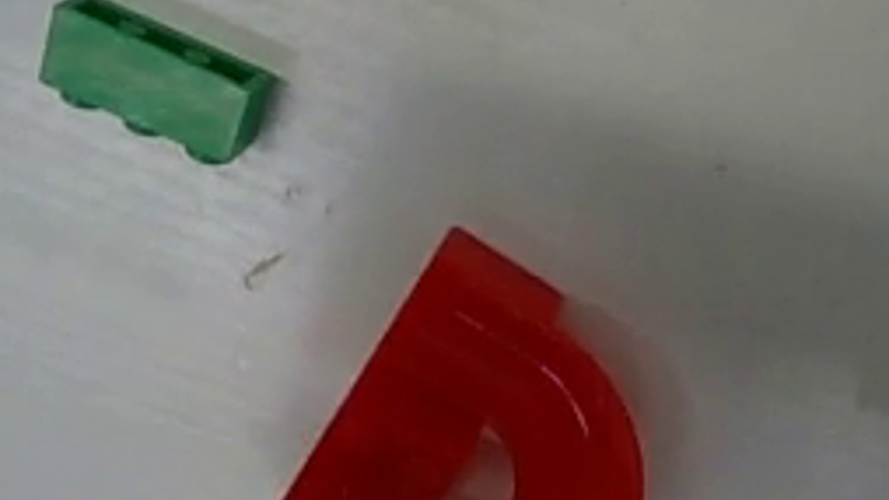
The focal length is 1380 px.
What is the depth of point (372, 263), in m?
0.167
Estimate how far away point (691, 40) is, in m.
0.148
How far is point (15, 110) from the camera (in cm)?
16.5
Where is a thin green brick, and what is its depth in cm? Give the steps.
Position in the image: (124, 64)
Endpoints: (52, 34), (259, 127)
Size in pixels = √((259 − 52)² + (127 − 34)²) = 227 px
True size ≈ 2.5 cm
Depth = focal length × true size / size in pixels = 1380 × 2.5 / 227 = 15.2 cm
